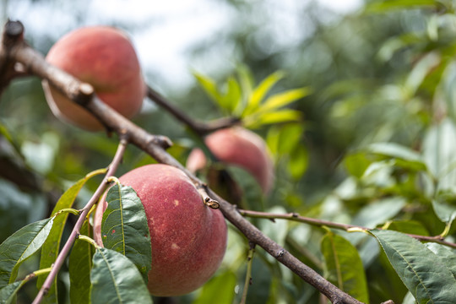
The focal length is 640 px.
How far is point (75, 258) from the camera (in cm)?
36.4
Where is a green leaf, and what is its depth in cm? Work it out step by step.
Position in the image: (127, 227)
Edges: (114, 185), (146, 281)
Span in the image = √((146 − 114)² + (281 − 185)²) = 101 px
Real span ≈ 5.3 cm
Depth = focal length × real span / span in the image = 640 × 5.3 / 101 = 33.6 cm
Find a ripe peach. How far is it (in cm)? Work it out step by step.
Position in the image: (175, 230)
Edges: (148, 165), (198, 285)
Span in the image = √((198 − 148)² + (285 − 165)²) = 130 px
Real span ≈ 7.4 cm
Depth = focal length × real span / span in the image = 640 × 7.4 / 130 = 36.4 cm
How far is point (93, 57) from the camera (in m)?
0.495
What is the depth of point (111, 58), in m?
0.497
